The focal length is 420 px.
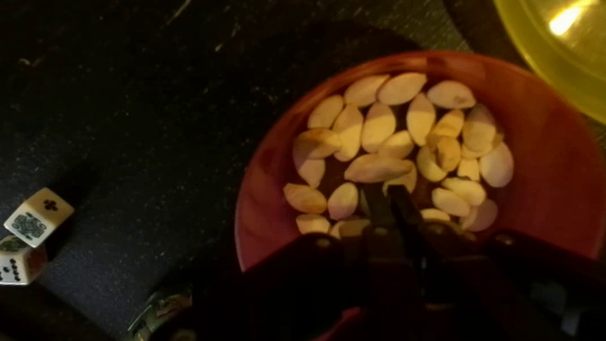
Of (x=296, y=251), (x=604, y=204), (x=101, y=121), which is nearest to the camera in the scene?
(x=296, y=251)

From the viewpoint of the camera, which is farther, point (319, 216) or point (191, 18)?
point (319, 216)

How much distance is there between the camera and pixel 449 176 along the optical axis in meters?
0.17

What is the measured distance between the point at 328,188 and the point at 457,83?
0.07 meters

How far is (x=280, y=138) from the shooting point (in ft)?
0.53

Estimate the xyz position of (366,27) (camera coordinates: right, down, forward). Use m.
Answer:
(0.023, -0.052, 0.152)

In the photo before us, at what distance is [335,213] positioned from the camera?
17.6 cm

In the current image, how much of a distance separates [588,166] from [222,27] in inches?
5.42

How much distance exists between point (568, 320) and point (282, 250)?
0.07 m

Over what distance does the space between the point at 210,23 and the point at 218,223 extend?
0.277 feet

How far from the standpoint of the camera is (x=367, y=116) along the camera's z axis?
16.2cm

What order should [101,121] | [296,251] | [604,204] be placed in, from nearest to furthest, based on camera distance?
[296,251] → [604,204] → [101,121]

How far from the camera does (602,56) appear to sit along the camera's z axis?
0.15 m

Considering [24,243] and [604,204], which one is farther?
[24,243]

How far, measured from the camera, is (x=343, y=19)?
0.495 ft

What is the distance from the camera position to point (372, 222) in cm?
13.7

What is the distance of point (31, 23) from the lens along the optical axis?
154 millimetres

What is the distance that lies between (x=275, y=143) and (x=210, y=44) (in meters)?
0.04

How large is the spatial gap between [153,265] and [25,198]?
61 millimetres

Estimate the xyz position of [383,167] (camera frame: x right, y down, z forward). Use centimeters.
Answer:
(3.2, -0.1, 16.8)

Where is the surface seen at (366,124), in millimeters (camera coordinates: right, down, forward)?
(25, -18, 163)

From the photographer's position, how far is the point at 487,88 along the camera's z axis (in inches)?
5.95

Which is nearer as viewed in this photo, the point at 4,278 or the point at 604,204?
the point at 604,204
